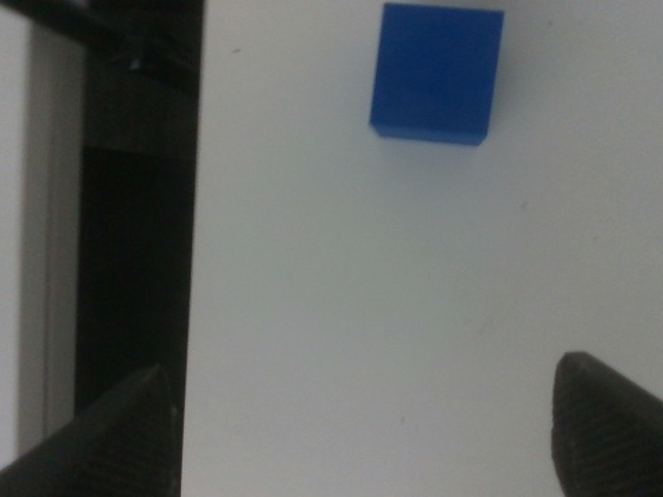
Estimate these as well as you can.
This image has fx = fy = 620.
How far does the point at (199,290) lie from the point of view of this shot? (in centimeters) 31.7 centimeters
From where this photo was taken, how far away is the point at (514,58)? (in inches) 11.3 inches
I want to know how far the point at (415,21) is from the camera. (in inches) 9.8 inches
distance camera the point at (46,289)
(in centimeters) 34.5 centimeters
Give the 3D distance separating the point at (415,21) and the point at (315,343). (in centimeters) 15.8 centimeters
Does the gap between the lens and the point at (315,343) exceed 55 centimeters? no
